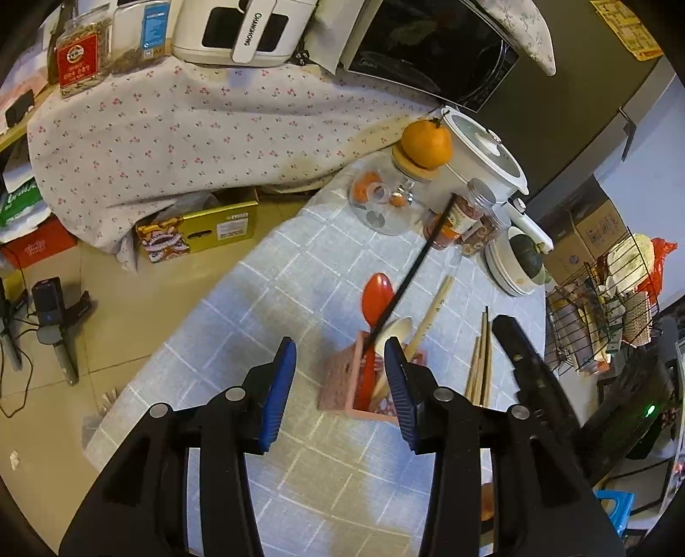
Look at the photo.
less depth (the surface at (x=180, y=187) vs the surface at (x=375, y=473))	surface at (x=375, y=473)
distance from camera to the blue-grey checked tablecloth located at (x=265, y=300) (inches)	12
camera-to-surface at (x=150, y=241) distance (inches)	17
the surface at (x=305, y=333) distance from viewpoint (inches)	12
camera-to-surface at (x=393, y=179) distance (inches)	15
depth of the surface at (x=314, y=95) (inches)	16
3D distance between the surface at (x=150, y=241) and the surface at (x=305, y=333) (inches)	16
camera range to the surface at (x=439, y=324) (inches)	16
